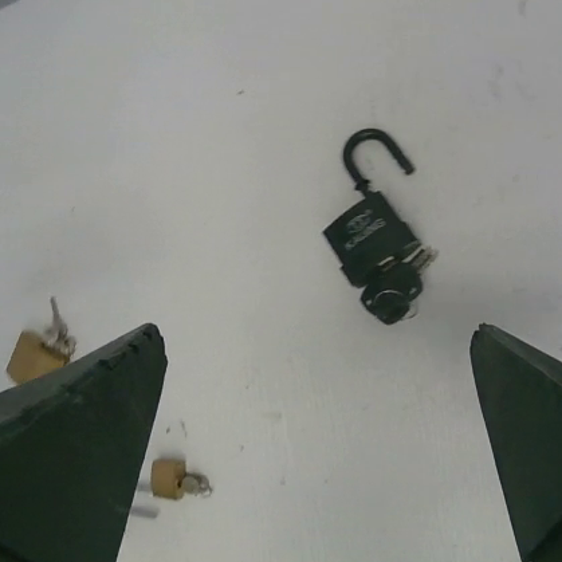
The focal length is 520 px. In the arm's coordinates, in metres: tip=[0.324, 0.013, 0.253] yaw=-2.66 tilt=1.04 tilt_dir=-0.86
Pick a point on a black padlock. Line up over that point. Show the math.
Black padlock: pixel (382, 256)
Going straight down, the gripper lands at: (444, 336)
Offset right in the picture ≈ -0.036 m
Offset up in the picture ≈ 0.055 m
Picture right, in the arm's axes = (cos(yaw), sin(yaw)) = (cos(-2.66), sin(-2.66)) = (-0.886, -0.463)
Picture up, in the arm's axes = (-sin(yaw), cos(yaw)) = (0.463, -0.886)
Move = offset right × picture right + offset up × picture up = -0.036 × (-0.886, -0.463) + 0.055 × (0.463, -0.886) = (0.057, -0.032) m
New position = tip + move = (0.324, 0.013) + (0.057, -0.032) = (0.381, -0.019) m
Length of the move = √(0.057² + (-0.032)²) = 0.065 m
Lined up to begin with (within 0.02 m)? 0.065 ≥ 0.02, so no
